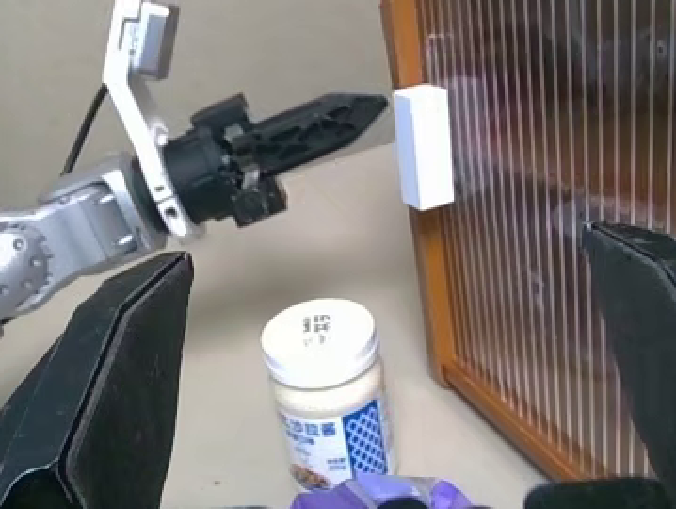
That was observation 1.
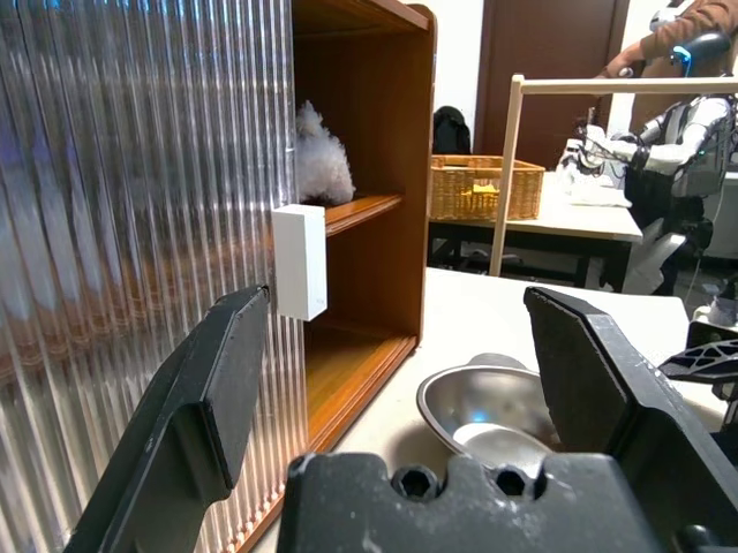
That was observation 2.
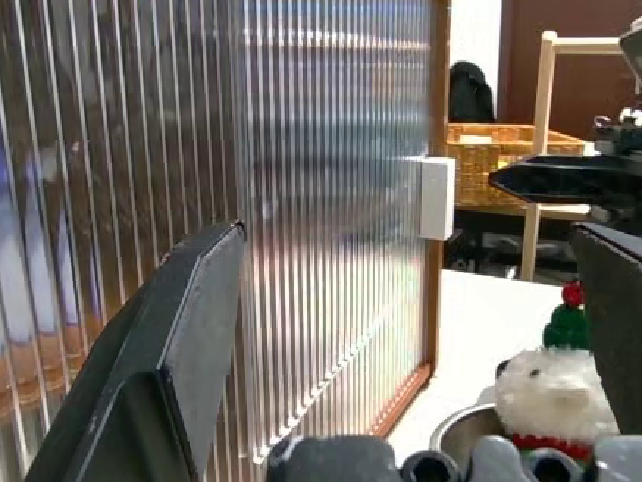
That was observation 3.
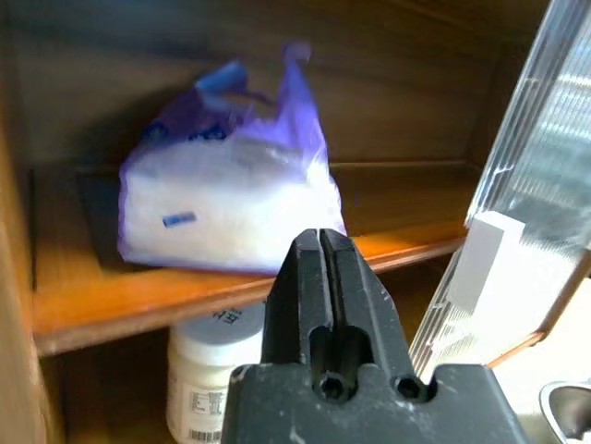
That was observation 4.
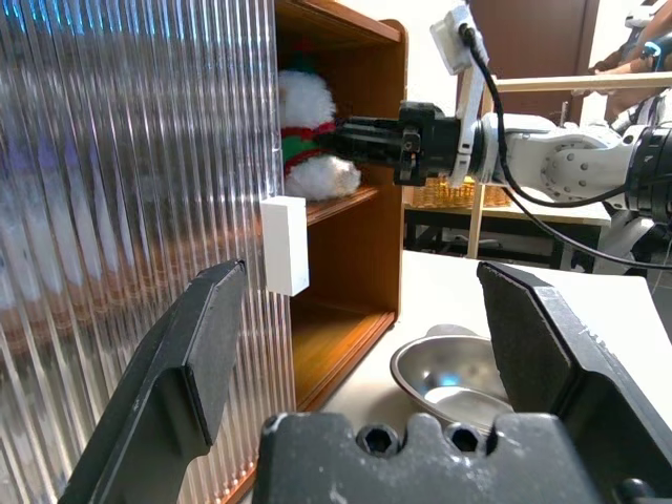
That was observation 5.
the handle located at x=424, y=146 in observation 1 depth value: 14 inches.
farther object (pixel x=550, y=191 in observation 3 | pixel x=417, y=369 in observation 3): Pixel x=417, y=369 in observation 3.
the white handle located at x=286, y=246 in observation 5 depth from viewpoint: 10 inches.
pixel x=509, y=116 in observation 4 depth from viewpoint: 8 inches.
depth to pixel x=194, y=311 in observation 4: 6 inches.
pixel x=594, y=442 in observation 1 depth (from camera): 13 inches.
